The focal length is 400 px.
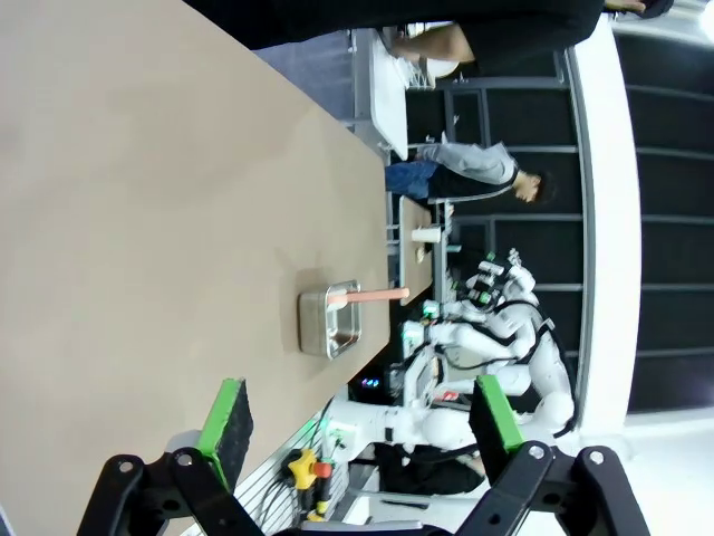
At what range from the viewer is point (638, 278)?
370.2 cm

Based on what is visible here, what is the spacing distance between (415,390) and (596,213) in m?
2.990

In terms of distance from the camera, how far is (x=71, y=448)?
0.253 m

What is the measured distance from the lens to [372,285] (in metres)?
1.107

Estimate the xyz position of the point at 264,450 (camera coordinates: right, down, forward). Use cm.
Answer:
(-13.3, 26.0, 55.0)

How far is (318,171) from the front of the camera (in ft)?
2.501

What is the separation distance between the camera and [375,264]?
114.3cm

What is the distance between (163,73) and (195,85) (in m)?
0.056

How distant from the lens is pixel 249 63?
512 mm

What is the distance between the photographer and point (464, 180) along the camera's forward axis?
2.439m

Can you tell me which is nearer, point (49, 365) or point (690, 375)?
point (49, 365)

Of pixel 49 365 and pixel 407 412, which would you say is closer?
pixel 49 365

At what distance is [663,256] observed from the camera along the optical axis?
3.667 metres

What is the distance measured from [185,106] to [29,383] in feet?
1.056

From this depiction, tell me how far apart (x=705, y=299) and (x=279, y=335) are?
16.681 ft

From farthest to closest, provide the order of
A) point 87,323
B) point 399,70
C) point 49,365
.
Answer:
1. point 399,70
2. point 87,323
3. point 49,365

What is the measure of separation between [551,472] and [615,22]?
17.840ft

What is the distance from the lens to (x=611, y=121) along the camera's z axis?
365.1cm

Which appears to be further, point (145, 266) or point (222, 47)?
point (222, 47)

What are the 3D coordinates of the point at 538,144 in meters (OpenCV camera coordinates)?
(2.174, -1.538, 4.319)

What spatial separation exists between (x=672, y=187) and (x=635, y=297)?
54.03 inches

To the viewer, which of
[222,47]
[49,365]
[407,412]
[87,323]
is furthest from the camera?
[407,412]

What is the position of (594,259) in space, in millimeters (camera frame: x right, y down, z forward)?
(2633, -161, 3941)
